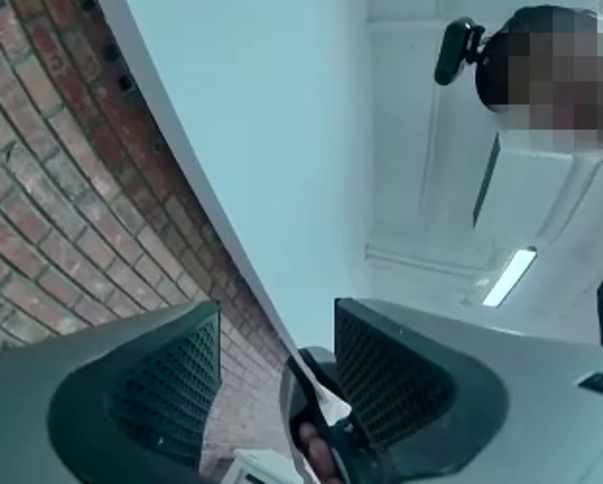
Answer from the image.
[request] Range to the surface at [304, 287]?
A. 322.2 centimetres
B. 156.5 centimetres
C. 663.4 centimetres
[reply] B
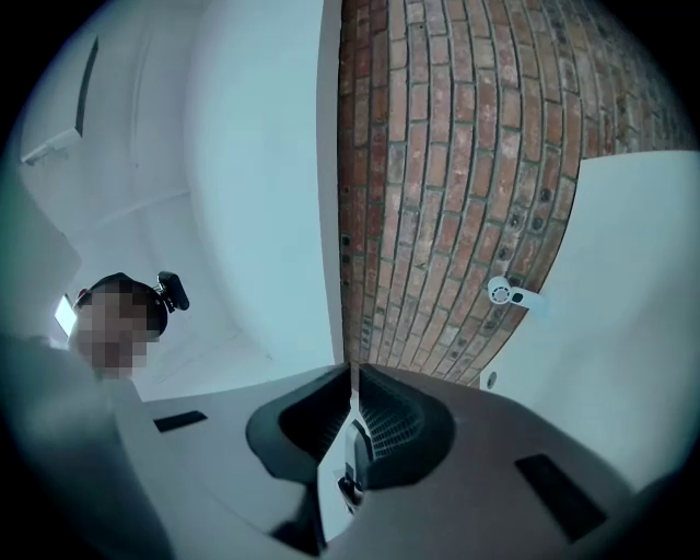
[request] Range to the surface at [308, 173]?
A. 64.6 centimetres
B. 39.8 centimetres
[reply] B
